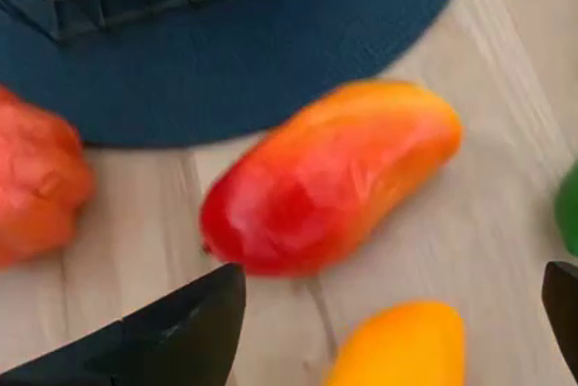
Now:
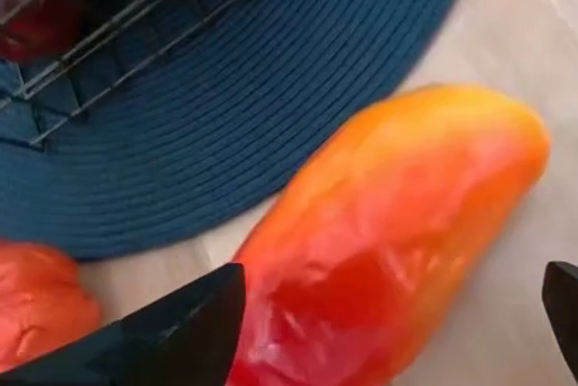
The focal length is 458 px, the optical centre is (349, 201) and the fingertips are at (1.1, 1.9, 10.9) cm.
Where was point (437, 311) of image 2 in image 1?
[369, 228]
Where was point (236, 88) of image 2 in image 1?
[249, 44]
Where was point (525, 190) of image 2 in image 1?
[441, 163]
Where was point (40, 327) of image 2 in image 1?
[61, 176]
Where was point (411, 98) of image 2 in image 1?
[386, 83]
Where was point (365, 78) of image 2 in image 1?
[349, 65]
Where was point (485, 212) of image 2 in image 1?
[415, 169]
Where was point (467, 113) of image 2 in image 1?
[419, 104]
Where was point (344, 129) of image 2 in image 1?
[334, 92]
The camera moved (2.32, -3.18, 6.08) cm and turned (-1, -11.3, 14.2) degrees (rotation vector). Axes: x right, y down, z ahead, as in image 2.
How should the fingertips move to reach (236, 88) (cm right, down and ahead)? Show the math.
Same point in image 1: (249, 44)
Lens distortion: small
Corrected for the turn = (249, 44) rotated by (1, 11.3, -14.2) degrees = (304, 58)
Shift in x = 304 - 236 = 68 px
Pixels from centre = 304 - 349 = -45 px
Depth = (focal length * move right - pixels from centre * move ahead) / shift = (458 * 2.32 - (-45) * 6.08) / 68 = (1062.56 - (-273.6)) / 68 = 1336.16 / 68 = 19.6 cm
Right of the camera = (x - centre x) * depth / focal length = (236 - 349) * 19.6 / 458 = -4.8 cm
Down from the camera = (y - centre y) * depth / focal length = (88 - 201) * 19.6 / 458 = -4.8 cm
From the fingertips = (right, down, depth) - fingertips = (-4.8, -4.8, 19.6) - (1.1, 1.9, 10.9) = (-5.9, -6.7, 8.7) cm
Between the fingers? no
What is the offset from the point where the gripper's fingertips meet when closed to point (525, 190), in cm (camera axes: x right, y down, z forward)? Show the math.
Same point in image 1: (441, 163)
Lens distortion: small
Corrected for the turn = (441, 163) rotated by (1, 11.3, -14.2) degrees = (525, 118)
Shift in y = 118 - 190 = -72 px
Pixels from centre = 118 - 201 = -83 px
Depth = (focal length * move down - pixels from centre * move ahead) / shift = (458 * (-3.18) - (-83) * 6.08) / (-72) = (-1456.44 - (-504.64)) / (-72) = -951.8 / (-72) = 13.2 cm
Right of the camera = (x - centre x) * depth / focal length = (525 - 349) * 13.2 / 458 = 5.1 cm
Down from the camera = (y - centre y) * depth / focal length = (190 - 201) * 13.2 / 458 = -0.3 cm
From the fingertips = (right, down, depth) - fingertips = (5.1, -0.3, 13.2) - (1.1, 1.9, 10.9) = (4.0, -2.2, 2.3) cm
Between the fingers? no
